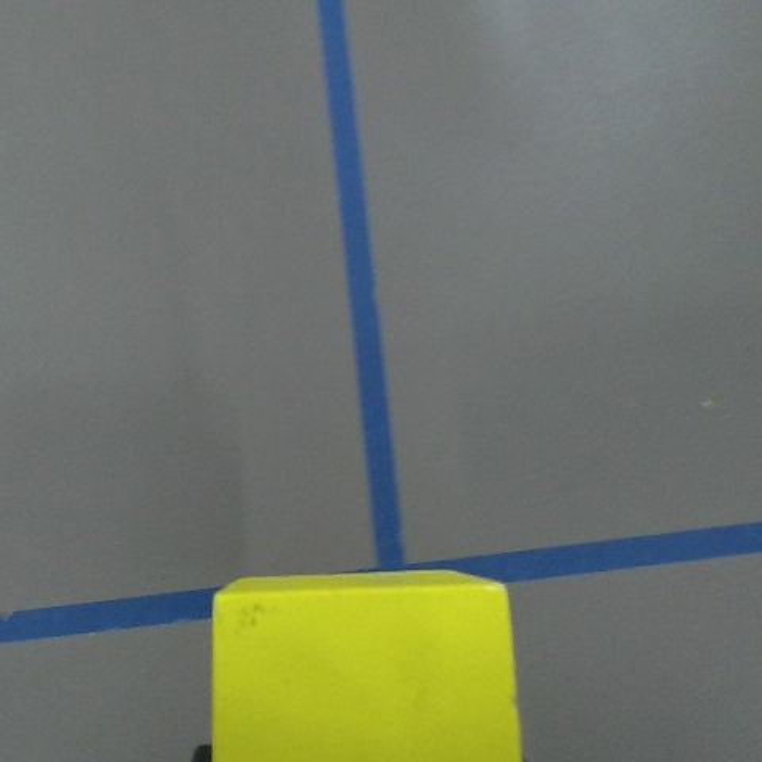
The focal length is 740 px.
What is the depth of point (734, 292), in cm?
26.5
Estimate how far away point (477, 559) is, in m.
0.252
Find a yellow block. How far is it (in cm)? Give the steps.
Pixel: (388, 665)
Endpoints: (215, 666), (513, 666)
Size in the image = 513 - 215 = 298 px
True size ≈ 5.3 cm
Distance = focal length * true size / size in the image = 740 * 5.3 / 298 = 13.2 cm
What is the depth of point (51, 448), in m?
0.264
